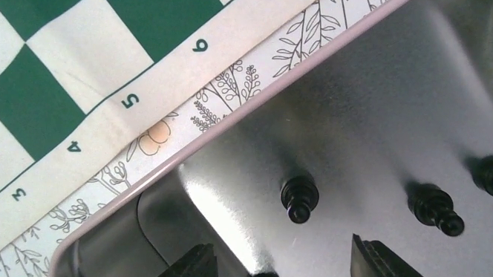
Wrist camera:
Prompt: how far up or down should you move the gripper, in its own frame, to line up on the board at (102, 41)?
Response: up 5.5 centimetres

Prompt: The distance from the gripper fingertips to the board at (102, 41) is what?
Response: 11.5 centimetres

